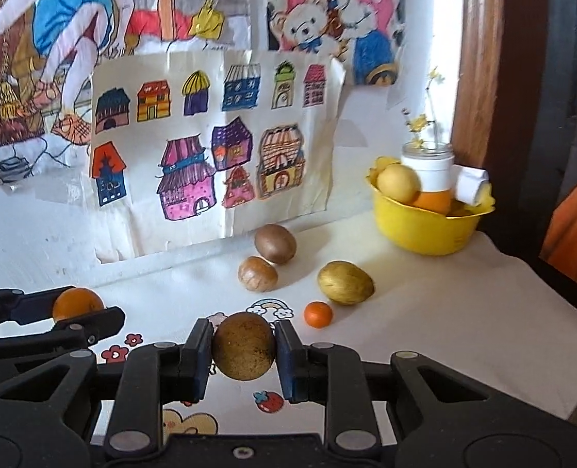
(1) distance camera the yellow bowl at (425, 226)
Roughly is fine.
Solution: 53 cm
(2) how far behind the round golden-brown fruit at (243, 346), depth-wise, is the golden fruit at (345, 281)? Roughly is fine.
Solution: 34 cm
(3) Is the small tangerine at (317, 314) nearer to the point the photo was taken from than the orange fruit at (432, 201)?
Solution: yes
(4) At what distance from the camera does the yellow fruit at (397, 183) appear? Roughly is fine.
Solution: 53 cm
(5) What's the length of the vector from the small tangerine at (317, 314) to the golden fruit at (345, 281)? Roughly is fine.
Solution: 5 cm
(6) I'm trying to tell which is farther from the camera, the spot at (475, 120) or the spot at (69, 45).
Solution: the spot at (475, 120)
